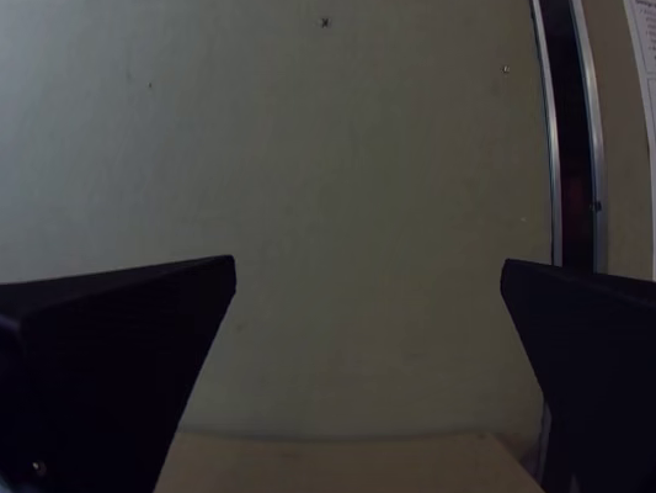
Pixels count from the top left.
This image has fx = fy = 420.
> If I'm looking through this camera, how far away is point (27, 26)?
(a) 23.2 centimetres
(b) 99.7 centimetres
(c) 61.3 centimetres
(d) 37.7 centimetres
(c)
